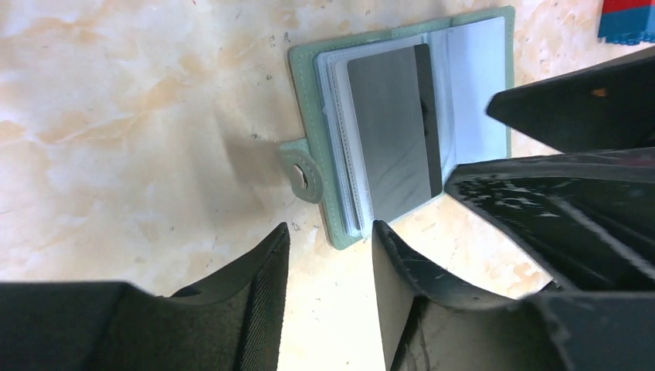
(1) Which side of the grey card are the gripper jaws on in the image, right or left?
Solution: left
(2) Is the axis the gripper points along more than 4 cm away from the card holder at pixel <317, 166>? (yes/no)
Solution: no
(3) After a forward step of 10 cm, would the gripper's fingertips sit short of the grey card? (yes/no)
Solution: no
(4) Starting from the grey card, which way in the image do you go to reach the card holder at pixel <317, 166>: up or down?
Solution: down
